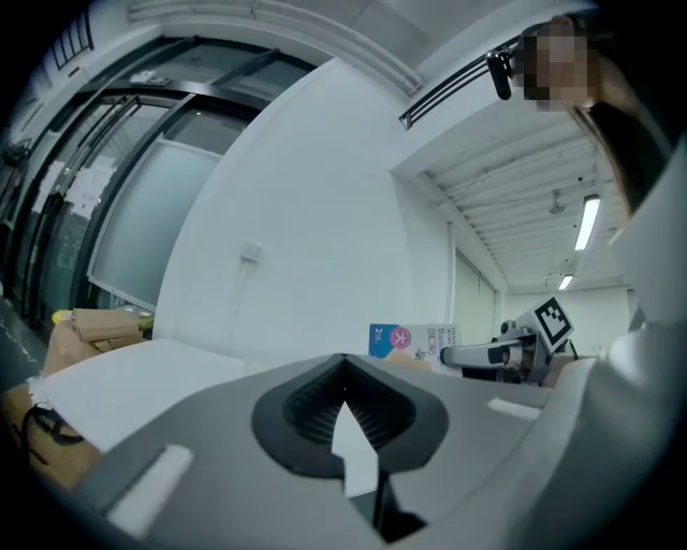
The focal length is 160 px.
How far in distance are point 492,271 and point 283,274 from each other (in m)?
4.120

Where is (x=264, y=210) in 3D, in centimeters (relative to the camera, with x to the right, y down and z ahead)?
(-43.6, -35.4, 81.2)

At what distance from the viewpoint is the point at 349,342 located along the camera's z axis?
0.969 meters

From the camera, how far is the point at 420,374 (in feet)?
0.234

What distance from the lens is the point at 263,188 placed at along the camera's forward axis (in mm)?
818

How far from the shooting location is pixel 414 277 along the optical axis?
1.367 m

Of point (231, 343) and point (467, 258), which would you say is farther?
point (467, 258)

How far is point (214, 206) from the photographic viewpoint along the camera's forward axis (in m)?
0.675

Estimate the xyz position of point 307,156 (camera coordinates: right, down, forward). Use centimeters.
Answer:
(-25.3, -83.0, 98.4)

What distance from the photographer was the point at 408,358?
175 millimetres

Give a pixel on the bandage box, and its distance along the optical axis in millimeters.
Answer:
(406, 342), 187 millimeters

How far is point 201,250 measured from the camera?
2.073ft

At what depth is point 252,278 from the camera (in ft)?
2.458

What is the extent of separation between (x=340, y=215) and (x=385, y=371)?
3.526ft

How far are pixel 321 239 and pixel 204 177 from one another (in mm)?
1136

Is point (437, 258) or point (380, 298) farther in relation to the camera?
point (437, 258)

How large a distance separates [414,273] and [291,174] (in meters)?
1.241

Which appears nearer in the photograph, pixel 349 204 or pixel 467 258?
pixel 349 204
